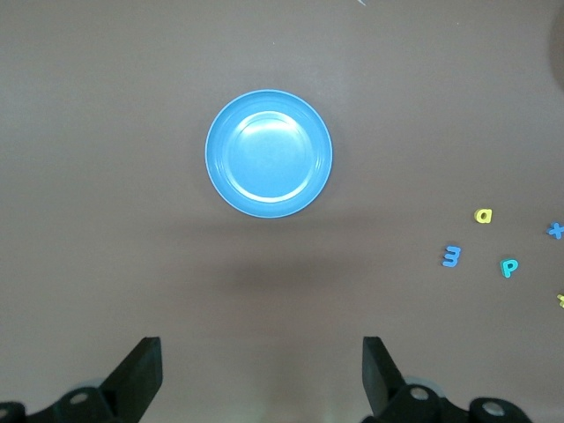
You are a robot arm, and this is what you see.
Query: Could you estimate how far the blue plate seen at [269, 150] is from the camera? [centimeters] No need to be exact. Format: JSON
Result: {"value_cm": 55}
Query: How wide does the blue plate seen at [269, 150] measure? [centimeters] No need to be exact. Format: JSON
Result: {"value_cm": 20}
